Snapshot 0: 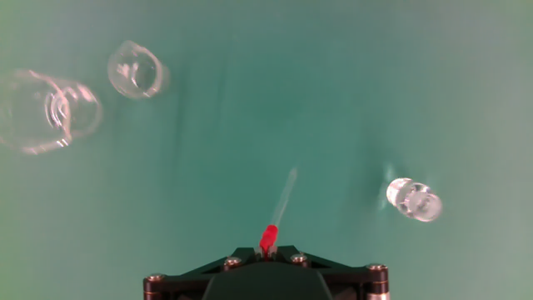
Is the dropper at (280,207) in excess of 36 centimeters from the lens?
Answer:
yes
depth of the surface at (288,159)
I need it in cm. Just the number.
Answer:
54.2
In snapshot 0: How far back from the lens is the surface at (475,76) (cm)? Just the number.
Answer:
52.3
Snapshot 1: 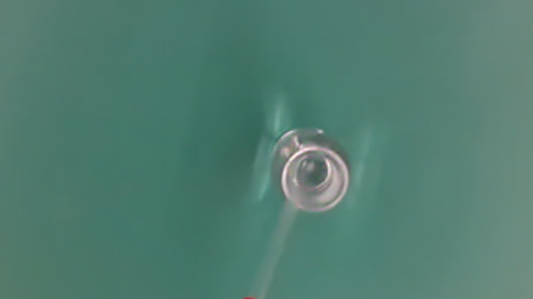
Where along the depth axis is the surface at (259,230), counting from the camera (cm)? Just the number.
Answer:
49.1
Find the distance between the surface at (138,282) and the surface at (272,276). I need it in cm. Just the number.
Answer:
8.9
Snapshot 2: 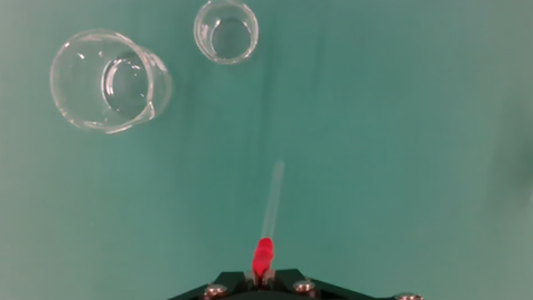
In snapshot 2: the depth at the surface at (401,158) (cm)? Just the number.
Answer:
54.4
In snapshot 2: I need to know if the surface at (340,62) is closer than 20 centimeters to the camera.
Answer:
no
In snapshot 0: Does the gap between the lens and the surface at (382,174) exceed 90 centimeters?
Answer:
no
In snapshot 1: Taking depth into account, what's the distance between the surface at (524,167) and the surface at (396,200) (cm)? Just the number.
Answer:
8.4
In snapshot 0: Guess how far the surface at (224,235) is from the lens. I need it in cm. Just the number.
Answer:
55.7
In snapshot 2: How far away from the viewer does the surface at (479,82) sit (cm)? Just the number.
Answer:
53.5
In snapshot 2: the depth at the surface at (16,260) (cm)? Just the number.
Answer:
56.4
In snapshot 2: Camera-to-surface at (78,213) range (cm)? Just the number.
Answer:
55.7
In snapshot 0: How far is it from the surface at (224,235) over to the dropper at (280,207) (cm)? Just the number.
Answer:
9.2
